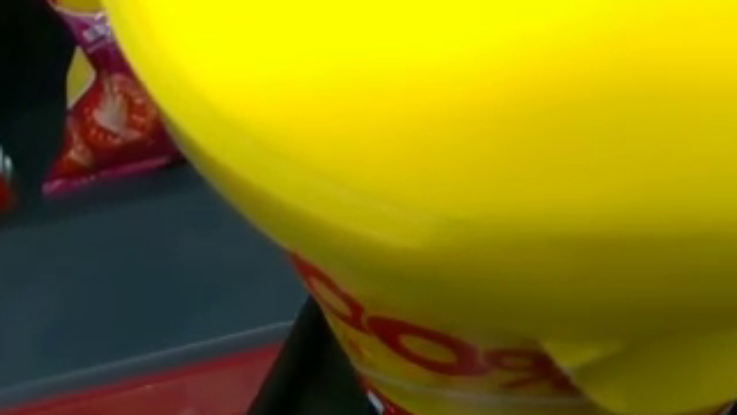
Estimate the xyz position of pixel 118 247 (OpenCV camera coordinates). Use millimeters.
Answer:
(-142, 25, 458)

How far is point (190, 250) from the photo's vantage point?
44.3 cm

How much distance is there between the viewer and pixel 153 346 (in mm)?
384

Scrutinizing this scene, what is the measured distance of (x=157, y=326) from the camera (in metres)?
0.396

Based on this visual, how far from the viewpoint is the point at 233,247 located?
0.437 metres

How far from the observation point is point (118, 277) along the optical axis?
434 mm

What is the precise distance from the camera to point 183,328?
0.391 meters

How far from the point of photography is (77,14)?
18.62 inches

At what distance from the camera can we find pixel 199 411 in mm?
370

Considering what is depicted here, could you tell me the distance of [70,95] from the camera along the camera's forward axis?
50.1cm
